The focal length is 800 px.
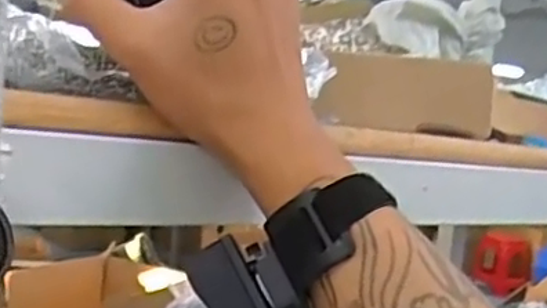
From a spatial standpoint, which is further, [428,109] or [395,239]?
[428,109]

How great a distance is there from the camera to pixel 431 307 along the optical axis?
306 mm

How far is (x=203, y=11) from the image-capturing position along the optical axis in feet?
1.157

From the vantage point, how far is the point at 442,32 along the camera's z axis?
1.056 metres

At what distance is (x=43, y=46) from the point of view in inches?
14.07

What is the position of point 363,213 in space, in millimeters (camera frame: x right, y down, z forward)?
(38, 25, 334)

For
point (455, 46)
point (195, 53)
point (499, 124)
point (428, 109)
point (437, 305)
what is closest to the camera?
point (437, 305)

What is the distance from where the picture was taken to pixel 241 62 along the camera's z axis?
0.355 meters

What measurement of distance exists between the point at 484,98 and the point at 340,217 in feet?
0.832

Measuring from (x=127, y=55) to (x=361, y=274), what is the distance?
141 mm

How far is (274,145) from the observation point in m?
0.363

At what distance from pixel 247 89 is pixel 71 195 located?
0.305 ft

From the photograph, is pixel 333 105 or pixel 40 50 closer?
pixel 40 50

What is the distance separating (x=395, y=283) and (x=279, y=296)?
61mm

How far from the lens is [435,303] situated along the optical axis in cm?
30.7

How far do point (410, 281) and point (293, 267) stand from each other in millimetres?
51

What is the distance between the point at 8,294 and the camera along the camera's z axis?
2.710 metres

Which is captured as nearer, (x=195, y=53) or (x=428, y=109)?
(x=195, y=53)

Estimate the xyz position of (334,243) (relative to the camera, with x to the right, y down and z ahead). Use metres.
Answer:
(0.025, 0.037, 0.327)

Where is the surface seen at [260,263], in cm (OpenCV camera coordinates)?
(-0.6, 4.9, 35.9)

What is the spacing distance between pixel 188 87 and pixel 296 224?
7.8cm

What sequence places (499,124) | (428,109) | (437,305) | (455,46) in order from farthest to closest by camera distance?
1. (455,46)
2. (499,124)
3. (428,109)
4. (437,305)

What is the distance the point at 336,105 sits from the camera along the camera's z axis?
564 millimetres
